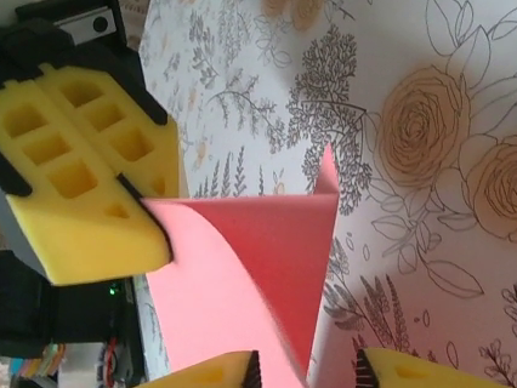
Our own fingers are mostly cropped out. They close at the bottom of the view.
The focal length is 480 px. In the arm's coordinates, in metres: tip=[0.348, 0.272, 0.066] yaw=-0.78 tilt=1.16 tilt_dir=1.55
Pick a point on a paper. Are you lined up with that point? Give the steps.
Paper: at (231, 243)
Where the gripper would land if it went straight down: (486, 359)
Gap right in the picture: about -0.016 m
Gap up in the picture: about 0.028 m
Picture right, in the arm's axes = (cos(yaw), sin(yaw)) = (cos(-0.78), sin(-0.78)) = (0.711, -0.703)
Picture up, in the arm's axes = (-sin(yaw), cos(yaw)) = (0.703, 0.711)
Move = gap right * picture right + gap up * picture up = -0.016 * (0.711, -0.703) + 0.028 * (0.703, 0.711) = (0.008, 0.031) m
New position = tip + move = (0.348, 0.272) + (0.008, 0.031) = (0.356, 0.303) m
Length of the move = sqrt(0.008^2 + 0.031^2) = 0.032 m
Lined up (within 0.02 m)? 0.032 >= 0.02, so no
